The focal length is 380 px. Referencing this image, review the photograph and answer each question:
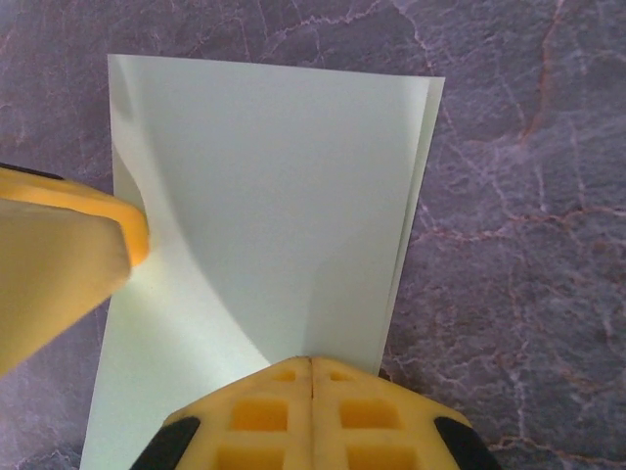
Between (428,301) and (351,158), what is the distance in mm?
35

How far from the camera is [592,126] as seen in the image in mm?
64

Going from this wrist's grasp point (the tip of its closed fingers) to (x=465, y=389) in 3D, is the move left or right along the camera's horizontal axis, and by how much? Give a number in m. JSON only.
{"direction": "right", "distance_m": 0.029}

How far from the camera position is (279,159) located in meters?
0.096

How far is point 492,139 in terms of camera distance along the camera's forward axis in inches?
2.83

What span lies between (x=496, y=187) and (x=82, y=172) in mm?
154

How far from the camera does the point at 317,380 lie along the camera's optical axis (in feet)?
0.253

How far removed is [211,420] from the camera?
2.49 inches

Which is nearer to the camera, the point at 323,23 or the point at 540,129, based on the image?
the point at 540,129

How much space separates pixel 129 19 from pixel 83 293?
0.107 metres

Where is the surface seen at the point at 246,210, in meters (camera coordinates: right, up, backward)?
(-0.018, 0.006, -0.101)

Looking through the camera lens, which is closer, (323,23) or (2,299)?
(2,299)

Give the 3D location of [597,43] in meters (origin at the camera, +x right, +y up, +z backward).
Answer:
(0.047, 0.031, -0.063)

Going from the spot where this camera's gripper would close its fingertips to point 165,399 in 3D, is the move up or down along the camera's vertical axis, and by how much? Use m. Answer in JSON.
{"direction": "down", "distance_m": 0.019}

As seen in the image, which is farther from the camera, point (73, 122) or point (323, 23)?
point (73, 122)

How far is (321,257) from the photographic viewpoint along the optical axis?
0.090 metres

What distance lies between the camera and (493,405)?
0.238 feet

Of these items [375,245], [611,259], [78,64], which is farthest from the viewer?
[78,64]

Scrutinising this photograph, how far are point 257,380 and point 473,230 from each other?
52mm

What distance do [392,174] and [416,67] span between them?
0.075 feet

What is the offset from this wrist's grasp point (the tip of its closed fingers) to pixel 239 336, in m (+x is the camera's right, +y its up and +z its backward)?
(-0.021, 0.007, -0.010)

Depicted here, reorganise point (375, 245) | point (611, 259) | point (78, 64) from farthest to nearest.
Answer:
1. point (78, 64)
2. point (375, 245)
3. point (611, 259)

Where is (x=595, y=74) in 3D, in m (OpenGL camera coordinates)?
(0.046, 0.026, -0.063)

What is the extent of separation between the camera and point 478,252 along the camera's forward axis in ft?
0.241

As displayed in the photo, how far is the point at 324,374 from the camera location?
80 millimetres

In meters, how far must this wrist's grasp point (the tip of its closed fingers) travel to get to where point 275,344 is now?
0.013
